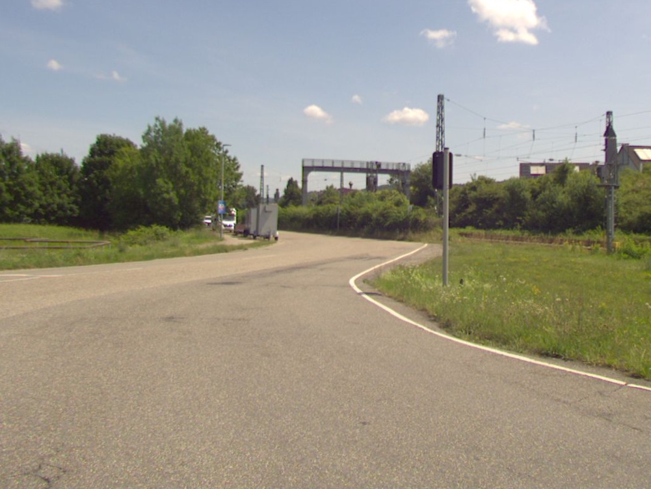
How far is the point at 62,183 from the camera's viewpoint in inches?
3089

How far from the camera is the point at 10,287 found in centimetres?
1430

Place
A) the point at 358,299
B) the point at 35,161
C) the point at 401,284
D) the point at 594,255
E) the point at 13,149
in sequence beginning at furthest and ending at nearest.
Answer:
the point at 35,161 > the point at 13,149 > the point at 594,255 > the point at 401,284 > the point at 358,299

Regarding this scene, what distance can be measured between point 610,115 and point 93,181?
52.8m

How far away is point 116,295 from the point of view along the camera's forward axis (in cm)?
1232

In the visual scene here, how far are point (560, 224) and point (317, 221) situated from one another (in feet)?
85.6

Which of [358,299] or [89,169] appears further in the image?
[89,169]

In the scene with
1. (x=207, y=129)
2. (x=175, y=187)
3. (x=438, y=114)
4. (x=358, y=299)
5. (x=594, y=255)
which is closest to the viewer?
(x=358, y=299)

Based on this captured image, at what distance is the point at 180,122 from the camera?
55.6 m

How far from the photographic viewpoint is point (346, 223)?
200ft

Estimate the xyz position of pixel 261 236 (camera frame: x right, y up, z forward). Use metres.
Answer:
(-4.68, 0.66, 49.06)

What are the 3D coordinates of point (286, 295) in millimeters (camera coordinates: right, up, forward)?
(-711, -920, 12445)

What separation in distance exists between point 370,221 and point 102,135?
117ft

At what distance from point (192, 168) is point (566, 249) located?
109 ft

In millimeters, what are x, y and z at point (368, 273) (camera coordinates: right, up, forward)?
(1308, -809, 19383)

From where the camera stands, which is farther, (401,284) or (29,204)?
(29,204)

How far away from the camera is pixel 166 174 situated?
53997 mm

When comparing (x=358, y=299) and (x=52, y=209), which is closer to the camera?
(x=358, y=299)

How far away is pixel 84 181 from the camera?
246 feet

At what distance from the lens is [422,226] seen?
45374mm

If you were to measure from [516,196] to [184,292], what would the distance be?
6443cm

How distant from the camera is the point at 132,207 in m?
59.2

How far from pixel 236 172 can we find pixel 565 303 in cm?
6055
